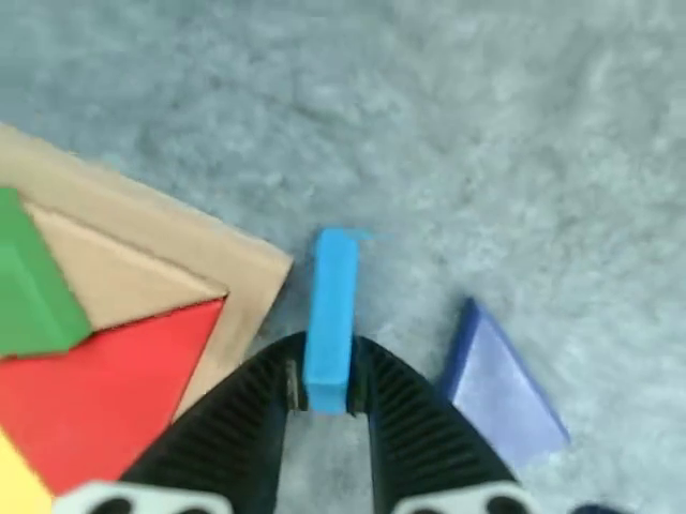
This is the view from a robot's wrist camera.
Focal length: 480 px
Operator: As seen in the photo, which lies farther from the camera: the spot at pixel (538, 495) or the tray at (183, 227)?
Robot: spot at pixel (538, 495)
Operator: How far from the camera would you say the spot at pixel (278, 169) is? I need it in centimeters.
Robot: 11
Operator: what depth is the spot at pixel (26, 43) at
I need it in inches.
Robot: 4
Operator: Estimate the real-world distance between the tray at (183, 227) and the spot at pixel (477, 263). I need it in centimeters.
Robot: 7
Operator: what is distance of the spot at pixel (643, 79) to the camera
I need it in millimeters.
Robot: 99
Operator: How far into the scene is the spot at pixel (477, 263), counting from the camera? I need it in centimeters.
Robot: 11
